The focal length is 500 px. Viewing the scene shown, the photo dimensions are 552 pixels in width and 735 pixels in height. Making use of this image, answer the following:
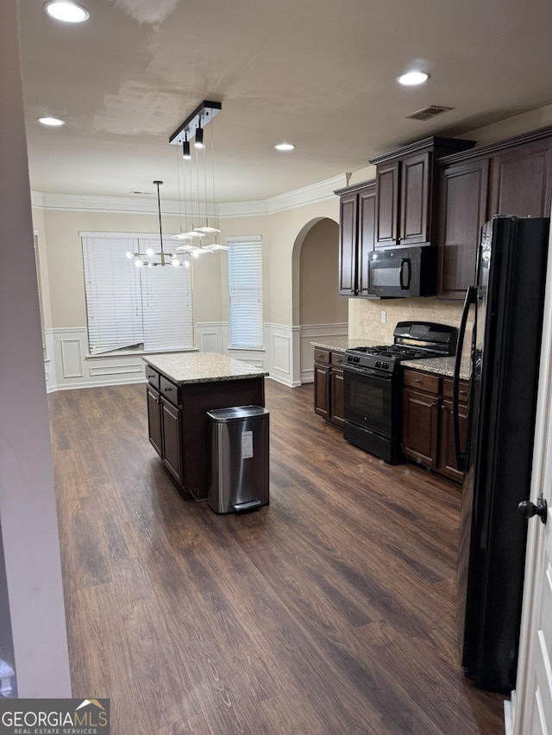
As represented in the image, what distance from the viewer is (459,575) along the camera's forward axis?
7.38 feet

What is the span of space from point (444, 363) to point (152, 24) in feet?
9.77

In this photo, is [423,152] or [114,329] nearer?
[423,152]

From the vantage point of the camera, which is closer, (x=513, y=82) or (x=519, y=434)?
(x=519, y=434)

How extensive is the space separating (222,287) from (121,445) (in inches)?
157

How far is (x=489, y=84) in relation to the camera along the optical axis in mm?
3078

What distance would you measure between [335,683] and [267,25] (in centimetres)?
290

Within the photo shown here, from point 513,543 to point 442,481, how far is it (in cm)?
218

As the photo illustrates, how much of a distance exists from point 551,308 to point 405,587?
1.74m

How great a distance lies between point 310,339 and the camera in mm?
7520

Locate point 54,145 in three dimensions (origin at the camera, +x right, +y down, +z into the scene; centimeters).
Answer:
(-198, -199, 445)

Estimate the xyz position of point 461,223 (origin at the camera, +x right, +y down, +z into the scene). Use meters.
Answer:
(1.46, -1.13, 3.93)

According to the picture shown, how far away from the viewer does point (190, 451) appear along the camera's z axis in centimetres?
356

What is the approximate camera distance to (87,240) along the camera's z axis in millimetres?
7336

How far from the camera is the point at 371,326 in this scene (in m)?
5.61

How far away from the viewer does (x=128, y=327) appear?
25.5 feet

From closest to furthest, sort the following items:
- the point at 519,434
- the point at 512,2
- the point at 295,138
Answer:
the point at 519,434 → the point at 512,2 → the point at 295,138

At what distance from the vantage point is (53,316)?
7.23m

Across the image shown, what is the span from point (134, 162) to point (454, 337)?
3640mm

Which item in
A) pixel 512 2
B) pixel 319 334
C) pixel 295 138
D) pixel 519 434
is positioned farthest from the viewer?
pixel 319 334

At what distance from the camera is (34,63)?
2742 millimetres

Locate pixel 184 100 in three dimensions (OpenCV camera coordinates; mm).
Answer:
(-616, -1793, 3344)

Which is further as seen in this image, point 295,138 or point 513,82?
point 295,138
